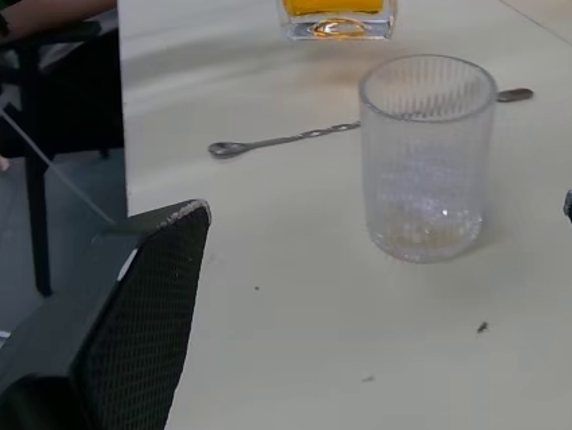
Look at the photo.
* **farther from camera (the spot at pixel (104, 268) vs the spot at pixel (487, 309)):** The spot at pixel (487, 309)
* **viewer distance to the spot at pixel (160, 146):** 40 centimeters
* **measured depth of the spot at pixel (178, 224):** 9 centimeters
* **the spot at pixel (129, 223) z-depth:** 8 centimeters
